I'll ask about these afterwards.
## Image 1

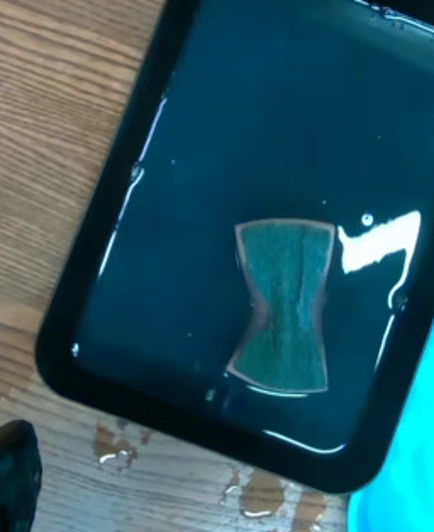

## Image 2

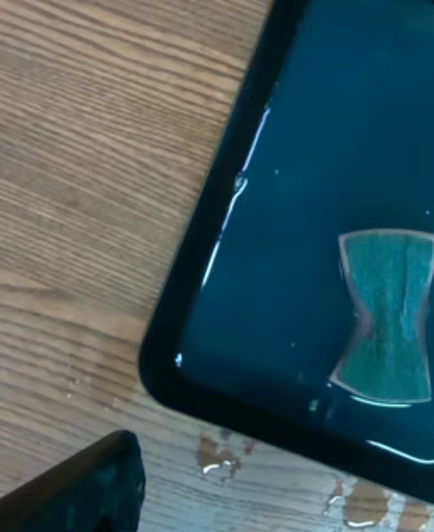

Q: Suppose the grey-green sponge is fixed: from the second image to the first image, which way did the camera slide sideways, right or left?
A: right
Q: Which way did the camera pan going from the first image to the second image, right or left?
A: left
